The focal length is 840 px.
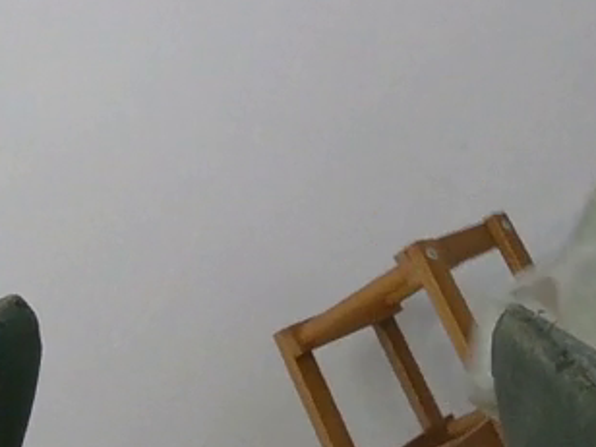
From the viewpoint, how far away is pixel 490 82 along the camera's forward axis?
72.1 centimetres

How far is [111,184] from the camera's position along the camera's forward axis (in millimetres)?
584

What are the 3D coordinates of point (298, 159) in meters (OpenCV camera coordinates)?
(0.001, -0.049, 0.645)

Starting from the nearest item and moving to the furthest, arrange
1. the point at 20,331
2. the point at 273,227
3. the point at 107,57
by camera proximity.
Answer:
the point at 20,331
the point at 107,57
the point at 273,227

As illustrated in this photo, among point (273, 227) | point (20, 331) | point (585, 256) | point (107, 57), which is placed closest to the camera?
point (20, 331)

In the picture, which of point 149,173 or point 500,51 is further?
point 500,51

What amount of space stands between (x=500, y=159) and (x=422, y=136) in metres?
0.08

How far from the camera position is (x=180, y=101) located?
0.61m

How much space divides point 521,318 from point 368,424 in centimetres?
52.3

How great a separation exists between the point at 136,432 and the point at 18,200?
0.592 feet

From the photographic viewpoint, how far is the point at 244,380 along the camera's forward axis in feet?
2.04

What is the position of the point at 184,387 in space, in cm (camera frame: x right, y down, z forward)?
(-8.1, 11.8, 60.2)

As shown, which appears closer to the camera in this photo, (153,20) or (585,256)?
(153,20)

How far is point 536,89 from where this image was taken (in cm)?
74.2

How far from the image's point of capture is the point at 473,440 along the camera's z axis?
17.12 inches

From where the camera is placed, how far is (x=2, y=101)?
55.7 centimetres

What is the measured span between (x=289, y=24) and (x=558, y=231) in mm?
306

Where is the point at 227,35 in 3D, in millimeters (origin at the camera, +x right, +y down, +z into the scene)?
(-52, -140, 622)

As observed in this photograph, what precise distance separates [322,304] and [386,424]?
10.3 cm

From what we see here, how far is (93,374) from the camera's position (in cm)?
57.6

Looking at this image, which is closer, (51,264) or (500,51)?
(51,264)

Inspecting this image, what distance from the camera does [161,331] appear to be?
59.7 centimetres

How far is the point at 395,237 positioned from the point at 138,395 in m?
0.24
